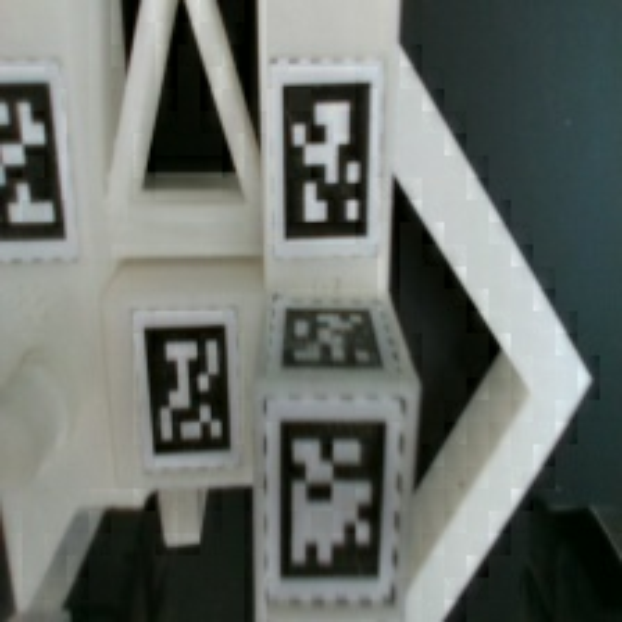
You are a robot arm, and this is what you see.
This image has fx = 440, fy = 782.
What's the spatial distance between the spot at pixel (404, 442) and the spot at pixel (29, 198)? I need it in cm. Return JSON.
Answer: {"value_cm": 8.8}
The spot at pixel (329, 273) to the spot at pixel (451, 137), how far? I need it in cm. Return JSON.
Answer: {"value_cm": 8.9}
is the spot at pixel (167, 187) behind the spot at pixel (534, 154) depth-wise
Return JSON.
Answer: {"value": false}
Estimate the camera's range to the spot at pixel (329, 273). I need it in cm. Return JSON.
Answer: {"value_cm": 10.4}
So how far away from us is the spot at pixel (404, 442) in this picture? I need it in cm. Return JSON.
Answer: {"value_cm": 8.0}
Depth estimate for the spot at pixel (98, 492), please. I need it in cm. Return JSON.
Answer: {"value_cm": 11.5}
